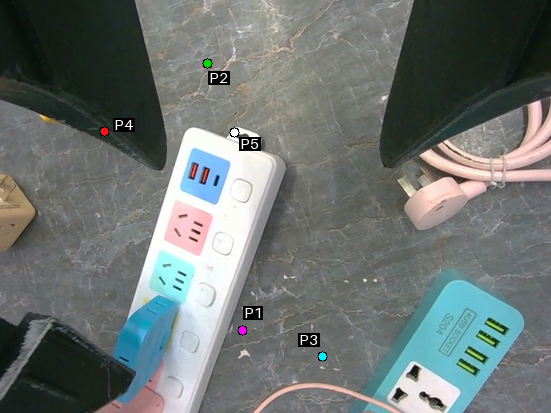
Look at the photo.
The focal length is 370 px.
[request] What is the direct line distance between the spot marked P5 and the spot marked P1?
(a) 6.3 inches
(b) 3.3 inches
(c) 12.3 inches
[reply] a
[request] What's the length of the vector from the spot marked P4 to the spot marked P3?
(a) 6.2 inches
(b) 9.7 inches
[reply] b
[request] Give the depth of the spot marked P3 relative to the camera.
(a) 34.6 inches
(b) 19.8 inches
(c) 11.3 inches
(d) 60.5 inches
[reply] c
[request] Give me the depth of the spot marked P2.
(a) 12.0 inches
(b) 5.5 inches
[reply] a
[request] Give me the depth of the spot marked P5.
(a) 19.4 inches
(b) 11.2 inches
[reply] b
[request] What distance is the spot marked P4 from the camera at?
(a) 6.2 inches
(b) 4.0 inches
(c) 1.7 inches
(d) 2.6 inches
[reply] b
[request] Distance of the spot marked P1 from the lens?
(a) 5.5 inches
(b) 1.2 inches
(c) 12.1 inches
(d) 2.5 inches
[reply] c
